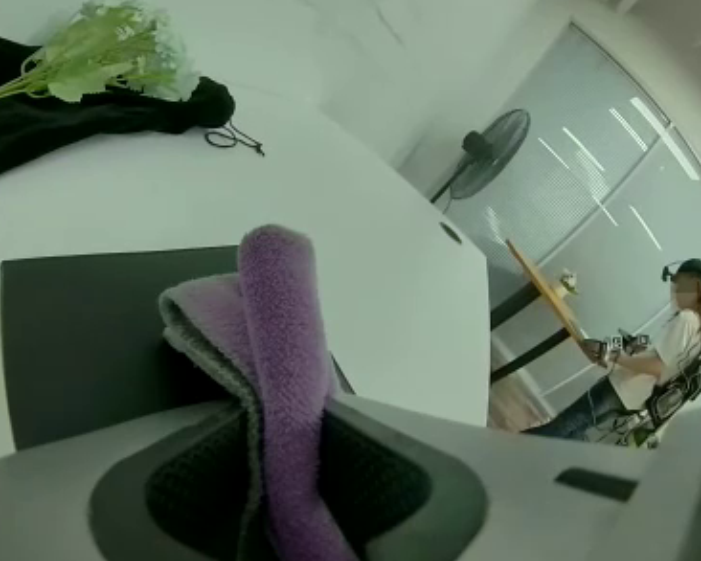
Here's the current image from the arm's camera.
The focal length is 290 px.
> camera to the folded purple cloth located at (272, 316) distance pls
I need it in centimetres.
9.1 centimetres
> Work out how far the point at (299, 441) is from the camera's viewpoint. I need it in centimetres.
8.8 centimetres
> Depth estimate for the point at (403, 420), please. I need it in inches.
3.4 inches
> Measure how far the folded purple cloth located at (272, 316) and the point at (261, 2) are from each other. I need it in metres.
0.555 metres
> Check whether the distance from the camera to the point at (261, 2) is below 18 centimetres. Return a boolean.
False
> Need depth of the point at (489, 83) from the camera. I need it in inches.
73.1 inches
